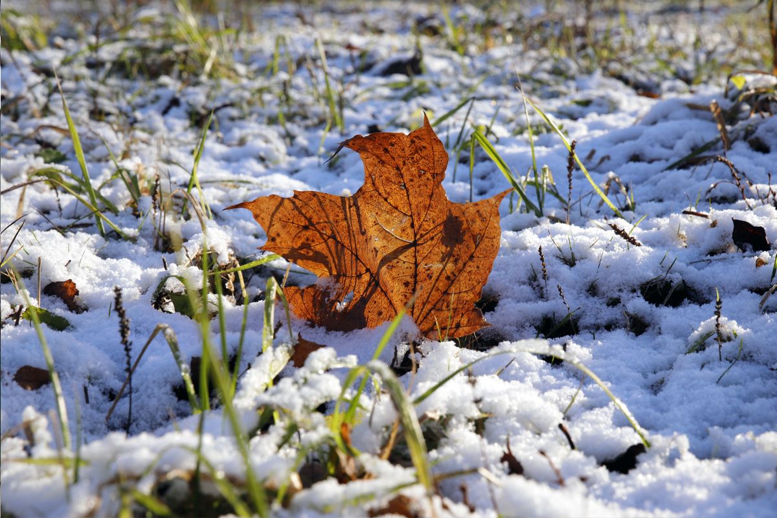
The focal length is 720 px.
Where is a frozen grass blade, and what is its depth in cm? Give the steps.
Location: (562, 358)
Endpoints: (438, 381), (638, 423)
Apparent size = sqrt((638 - 438)^2 + (423 - 381)^2) = 204 px
Real size ≈ 8.5 cm
Depth = focal length * real size / apparent size = 720 * 8.5 / 204 = 30.0 cm
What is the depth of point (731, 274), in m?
0.408
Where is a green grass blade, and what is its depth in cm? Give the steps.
Location: (48, 366)
Endpoints: (12, 264), (65, 475)
Apparent size = sqrt((65 - 12)^2 + (475 - 264)^2) = 218 px
Real size ≈ 8.2 cm
Depth = focal length * real size / apparent size = 720 * 8.2 / 218 = 27.1 cm
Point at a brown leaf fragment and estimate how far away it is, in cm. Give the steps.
Location: (388, 241)
Endpoints: (229, 208), (497, 250)
Apparent size = sqrt((497 - 229)^2 + (250 - 208)^2) = 271 px
Real size ≈ 13.6 cm
Depth = focal length * real size / apparent size = 720 * 13.6 / 271 = 36.1 cm
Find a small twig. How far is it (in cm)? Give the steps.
Location: (125, 345)
Endpoints: (116, 285), (129, 433)
Apparent size = sqrt((129 - 116)^2 + (433 - 285)^2) = 149 px
Real size ≈ 6.3 cm
Depth = focal length * real size / apparent size = 720 * 6.3 / 149 = 30.4 cm
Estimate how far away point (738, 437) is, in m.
0.300
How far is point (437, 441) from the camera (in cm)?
30.9
